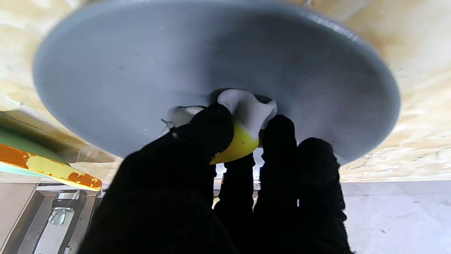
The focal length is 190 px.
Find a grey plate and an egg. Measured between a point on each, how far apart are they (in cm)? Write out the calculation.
Grey plate: pixel (105, 70), depth ≈ 7.8 cm
Egg: pixel (242, 124), depth ≈ 11.4 cm
Gap across the image ≈ 6.3 cm
Depth gap = 11.4 − 7.8 = 3.6 cm
Distance = √(gap across the image² + depth gap²) = √(6.3² + 3.6²) = 7.3 cm
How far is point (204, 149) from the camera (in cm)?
7.8
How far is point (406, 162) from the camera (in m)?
0.19
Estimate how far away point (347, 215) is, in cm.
29.1
